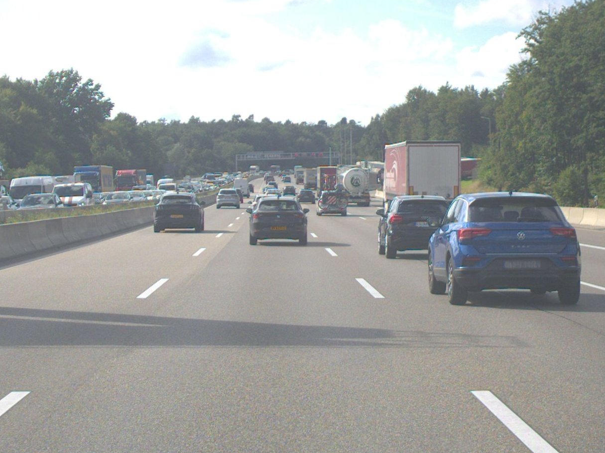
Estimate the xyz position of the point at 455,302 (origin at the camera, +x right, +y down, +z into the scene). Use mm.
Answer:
(2164, 1059, 24108)

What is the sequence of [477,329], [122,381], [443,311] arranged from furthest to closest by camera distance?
1. [443,311]
2. [477,329]
3. [122,381]

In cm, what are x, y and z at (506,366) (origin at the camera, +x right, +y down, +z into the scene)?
(181, 123, 1514)

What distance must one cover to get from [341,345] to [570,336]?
266 centimetres

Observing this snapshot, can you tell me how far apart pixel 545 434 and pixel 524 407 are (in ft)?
4.71

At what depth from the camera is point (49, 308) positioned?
22723 millimetres

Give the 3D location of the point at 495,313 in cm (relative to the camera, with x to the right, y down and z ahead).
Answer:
(246, 111, 2177)

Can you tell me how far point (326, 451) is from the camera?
10.2m

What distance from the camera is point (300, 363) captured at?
50.8ft

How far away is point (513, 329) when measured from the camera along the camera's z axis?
62.6 ft

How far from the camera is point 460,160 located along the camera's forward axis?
7865 centimetres

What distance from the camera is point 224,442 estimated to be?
34.5ft

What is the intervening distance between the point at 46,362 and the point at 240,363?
177cm

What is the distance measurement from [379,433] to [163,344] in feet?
21.8

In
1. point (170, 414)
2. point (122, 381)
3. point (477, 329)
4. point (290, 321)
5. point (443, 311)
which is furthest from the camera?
point (443, 311)

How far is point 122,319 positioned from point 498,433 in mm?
10379

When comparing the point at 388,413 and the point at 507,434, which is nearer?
the point at 507,434

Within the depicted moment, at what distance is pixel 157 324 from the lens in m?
19.8

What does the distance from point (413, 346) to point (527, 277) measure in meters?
4.83

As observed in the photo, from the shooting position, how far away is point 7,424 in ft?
37.1

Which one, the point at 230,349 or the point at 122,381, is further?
the point at 230,349

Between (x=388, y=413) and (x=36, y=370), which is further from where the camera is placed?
(x=36, y=370)

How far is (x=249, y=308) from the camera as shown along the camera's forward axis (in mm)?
22938
